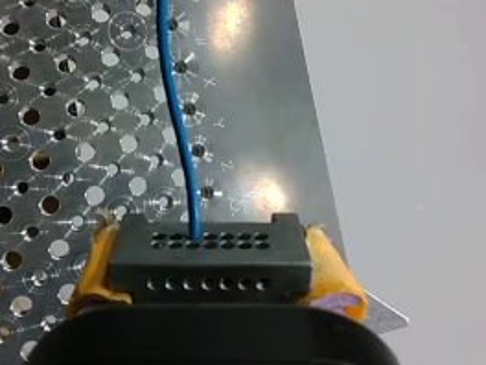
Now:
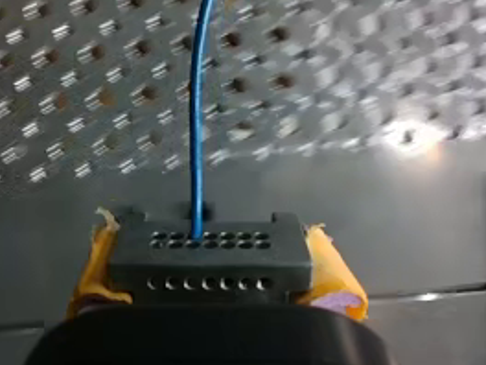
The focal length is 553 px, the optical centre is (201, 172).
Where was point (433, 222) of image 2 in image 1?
out of view
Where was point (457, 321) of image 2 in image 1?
out of view
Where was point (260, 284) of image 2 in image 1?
moved
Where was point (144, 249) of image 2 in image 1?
on the gripper
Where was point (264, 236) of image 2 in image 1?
on the gripper
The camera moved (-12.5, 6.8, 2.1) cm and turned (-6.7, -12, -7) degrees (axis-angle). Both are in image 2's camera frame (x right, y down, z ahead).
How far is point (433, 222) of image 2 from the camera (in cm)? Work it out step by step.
Match in image 1: out of view, so can't triangulate
Depth by eye: about 24.1 cm
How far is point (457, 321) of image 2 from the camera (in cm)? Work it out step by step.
Match in image 1: out of view, so can't triangulate
Depth by eye: about 24.5 cm
